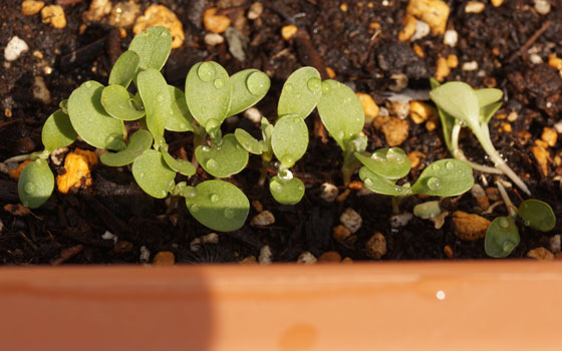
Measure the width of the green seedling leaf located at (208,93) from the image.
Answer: approx. 9 mm
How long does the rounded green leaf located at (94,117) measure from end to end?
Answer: approx. 15 mm
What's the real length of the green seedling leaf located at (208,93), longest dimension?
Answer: approx. 14 mm
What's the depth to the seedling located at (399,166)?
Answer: approx. 186 mm
